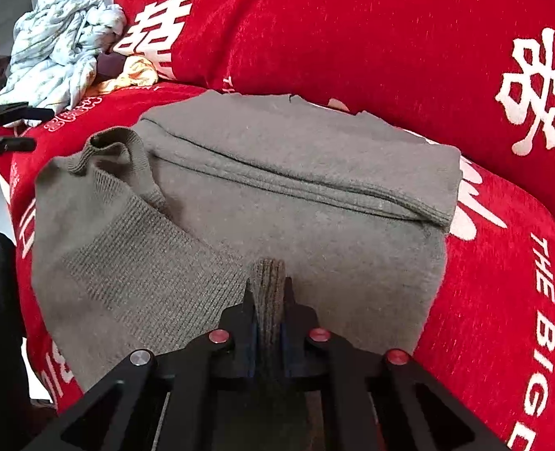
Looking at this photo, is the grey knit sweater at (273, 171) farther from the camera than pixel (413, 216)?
yes
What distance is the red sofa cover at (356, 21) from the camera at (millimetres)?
265 millimetres
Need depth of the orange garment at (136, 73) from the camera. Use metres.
0.57 metres
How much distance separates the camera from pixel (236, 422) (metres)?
0.08 metres
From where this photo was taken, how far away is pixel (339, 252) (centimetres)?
15 centimetres
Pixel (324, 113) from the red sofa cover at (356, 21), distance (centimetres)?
16 centimetres
